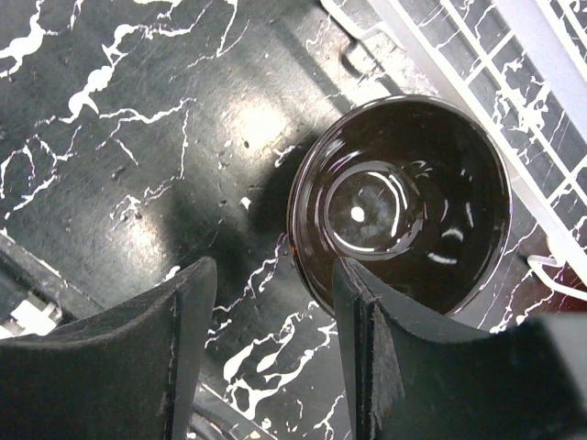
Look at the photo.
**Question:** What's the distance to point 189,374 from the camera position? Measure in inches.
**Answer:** 4.2 in

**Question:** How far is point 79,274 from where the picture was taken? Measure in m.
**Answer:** 0.191 m

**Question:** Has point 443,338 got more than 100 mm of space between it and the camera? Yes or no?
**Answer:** no

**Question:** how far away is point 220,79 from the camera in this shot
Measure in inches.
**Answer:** 7.6 in

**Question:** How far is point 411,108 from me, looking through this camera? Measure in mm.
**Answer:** 162 mm

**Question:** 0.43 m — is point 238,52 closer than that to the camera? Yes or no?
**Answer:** yes

